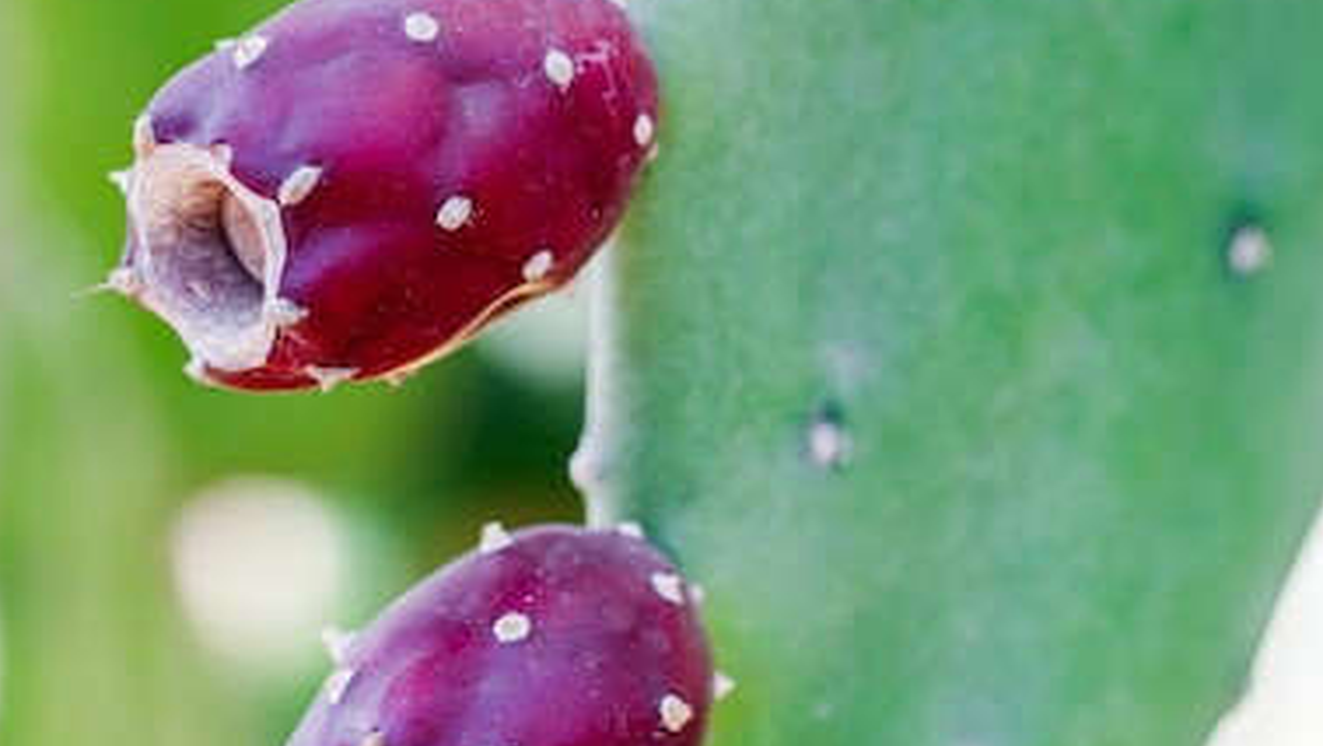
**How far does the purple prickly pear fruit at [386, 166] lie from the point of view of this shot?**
about 44.9 centimetres

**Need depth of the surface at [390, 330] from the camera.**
about 45.4 centimetres

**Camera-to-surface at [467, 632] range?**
about 46.5 centimetres

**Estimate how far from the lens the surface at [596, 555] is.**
about 48.5 centimetres

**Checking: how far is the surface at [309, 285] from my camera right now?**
about 44.4 centimetres

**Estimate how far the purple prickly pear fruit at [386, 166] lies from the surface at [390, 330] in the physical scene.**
about 1.6 centimetres

